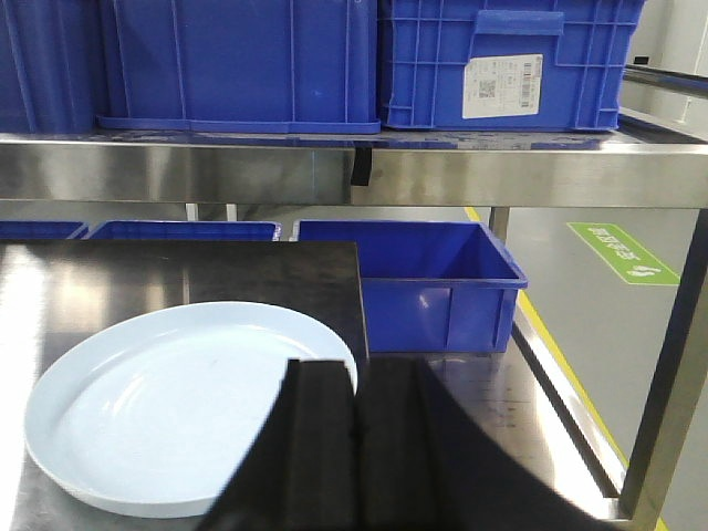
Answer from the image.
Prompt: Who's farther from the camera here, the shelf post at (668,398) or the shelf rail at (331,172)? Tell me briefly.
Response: It would be the shelf post.

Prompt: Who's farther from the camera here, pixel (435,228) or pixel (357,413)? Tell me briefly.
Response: It would be pixel (435,228).

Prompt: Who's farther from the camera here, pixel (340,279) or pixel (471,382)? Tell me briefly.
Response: It would be pixel (471,382).

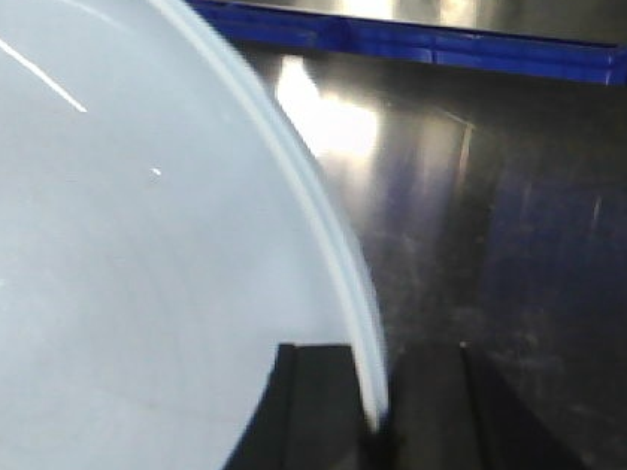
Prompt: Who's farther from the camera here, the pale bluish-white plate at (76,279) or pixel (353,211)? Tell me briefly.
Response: It would be pixel (353,211).

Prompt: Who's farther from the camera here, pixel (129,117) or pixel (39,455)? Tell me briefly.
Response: It would be pixel (39,455).

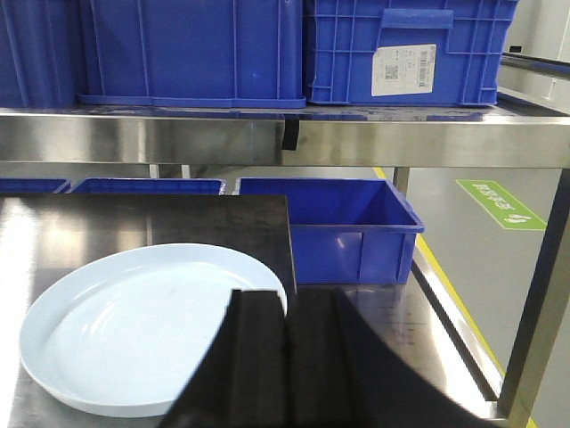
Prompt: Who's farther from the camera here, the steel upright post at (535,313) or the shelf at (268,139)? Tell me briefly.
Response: It would be the steel upright post.

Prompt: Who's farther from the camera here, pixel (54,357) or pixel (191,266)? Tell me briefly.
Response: It would be pixel (191,266).

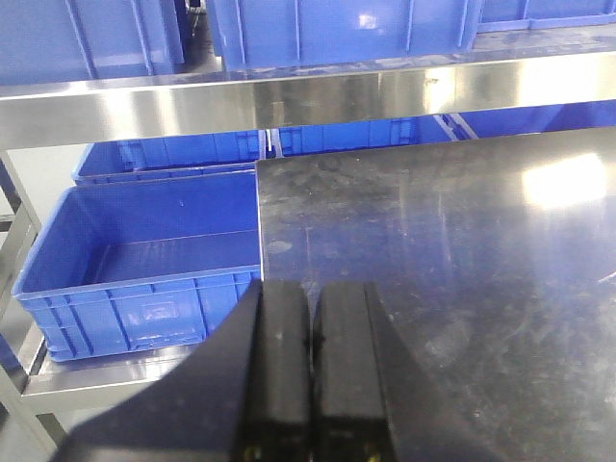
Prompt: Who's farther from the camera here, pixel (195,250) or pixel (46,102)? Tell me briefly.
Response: It would be pixel (195,250).

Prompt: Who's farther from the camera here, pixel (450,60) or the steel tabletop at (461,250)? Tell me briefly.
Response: It would be pixel (450,60).

